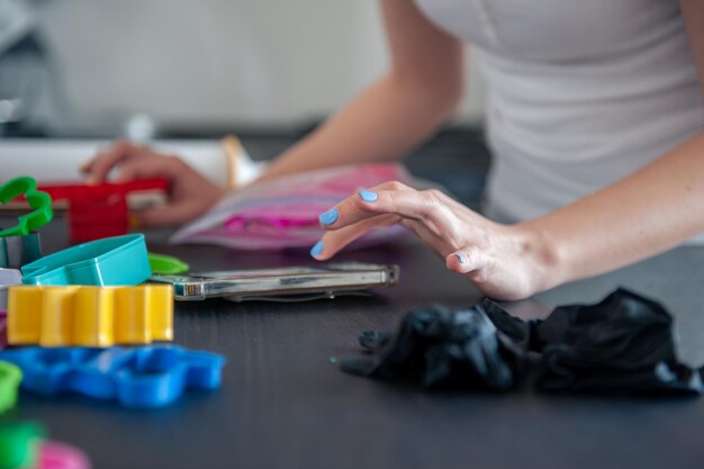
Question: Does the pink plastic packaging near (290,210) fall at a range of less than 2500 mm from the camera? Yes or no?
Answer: Yes.

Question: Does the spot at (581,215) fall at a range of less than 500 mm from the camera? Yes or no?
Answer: No.

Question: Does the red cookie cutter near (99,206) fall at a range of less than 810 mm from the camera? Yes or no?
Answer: No.

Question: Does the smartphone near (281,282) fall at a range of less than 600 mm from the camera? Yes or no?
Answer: No.

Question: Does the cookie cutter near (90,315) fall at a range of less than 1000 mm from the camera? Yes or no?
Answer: Yes.

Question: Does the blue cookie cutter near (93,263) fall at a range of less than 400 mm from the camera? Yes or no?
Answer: No.

